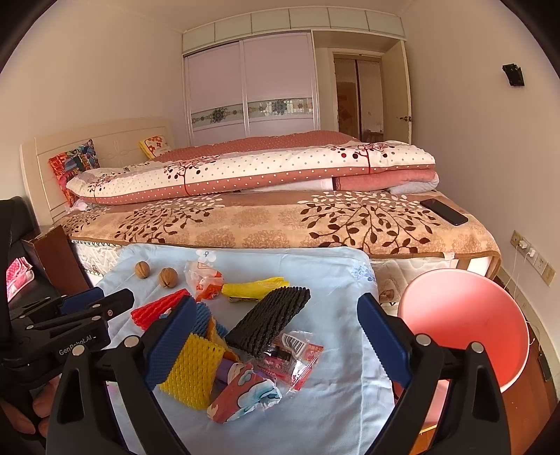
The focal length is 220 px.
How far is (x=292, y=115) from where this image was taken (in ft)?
7.470

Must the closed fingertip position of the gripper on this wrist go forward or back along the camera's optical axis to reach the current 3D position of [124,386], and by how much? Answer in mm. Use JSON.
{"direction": "back", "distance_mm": 86}

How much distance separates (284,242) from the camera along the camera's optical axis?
1.515 feet

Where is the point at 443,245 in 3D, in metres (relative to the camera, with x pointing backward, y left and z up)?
(-0.389, -0.379, -0.017)

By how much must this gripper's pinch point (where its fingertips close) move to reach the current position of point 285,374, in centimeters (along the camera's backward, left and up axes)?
(-5.7, -0.7, -10.1)

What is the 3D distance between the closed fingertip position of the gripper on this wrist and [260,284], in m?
0.177

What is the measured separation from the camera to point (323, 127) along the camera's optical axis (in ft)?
8.604

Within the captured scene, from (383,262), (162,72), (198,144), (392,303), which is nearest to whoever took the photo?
(383,262)

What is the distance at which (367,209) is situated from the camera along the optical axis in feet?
1.686

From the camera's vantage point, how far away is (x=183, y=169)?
2.311 feet

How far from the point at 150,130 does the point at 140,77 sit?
0.651 metres

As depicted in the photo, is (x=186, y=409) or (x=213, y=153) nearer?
(x=186, y=409)

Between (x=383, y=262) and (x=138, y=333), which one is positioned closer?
(x=138, y=333)

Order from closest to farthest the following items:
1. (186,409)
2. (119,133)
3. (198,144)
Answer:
(186,409), (119,133), (198,144)

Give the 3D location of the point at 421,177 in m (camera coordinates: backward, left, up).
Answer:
(-0.572, -0.467, 0.197)

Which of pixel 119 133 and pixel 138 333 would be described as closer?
pixel 138 333

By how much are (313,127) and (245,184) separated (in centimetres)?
205.9

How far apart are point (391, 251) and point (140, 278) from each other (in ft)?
1.696

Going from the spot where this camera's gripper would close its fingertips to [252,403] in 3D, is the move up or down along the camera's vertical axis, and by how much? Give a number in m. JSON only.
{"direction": "down", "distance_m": 0.094}

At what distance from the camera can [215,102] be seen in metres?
2.325

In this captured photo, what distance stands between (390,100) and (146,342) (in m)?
3.384

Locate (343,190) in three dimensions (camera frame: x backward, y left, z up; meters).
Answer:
(-0.644, -0.203, 0.147)

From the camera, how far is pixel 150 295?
31.8cm

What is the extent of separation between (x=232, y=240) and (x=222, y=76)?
8.946 ft

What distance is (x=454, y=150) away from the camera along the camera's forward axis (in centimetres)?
126.3

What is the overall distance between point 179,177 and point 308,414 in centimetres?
77.1

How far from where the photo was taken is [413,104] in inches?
70.18
